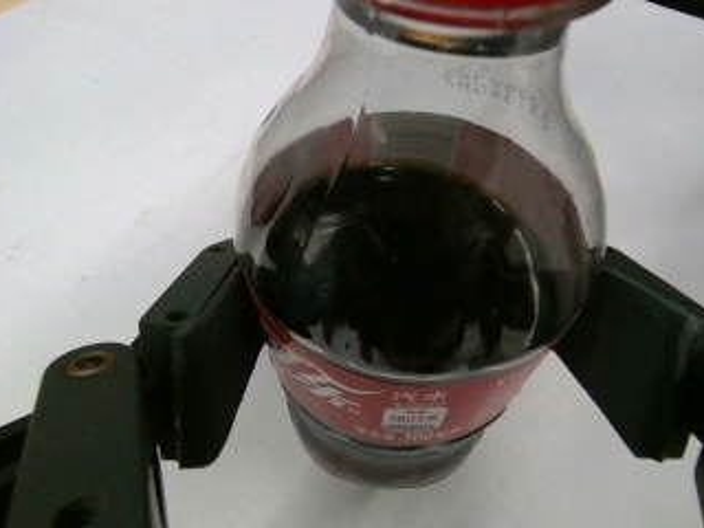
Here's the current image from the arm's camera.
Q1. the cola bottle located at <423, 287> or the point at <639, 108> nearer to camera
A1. the cola bottle located at <423, 287>

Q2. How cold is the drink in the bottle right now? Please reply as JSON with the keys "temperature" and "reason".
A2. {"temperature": null, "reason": "I can't tell how cold the drink is from a photo."}

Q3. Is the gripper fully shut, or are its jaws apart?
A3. Open, jaws apart around the bottle

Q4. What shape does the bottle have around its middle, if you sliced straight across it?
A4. Round, like a circle

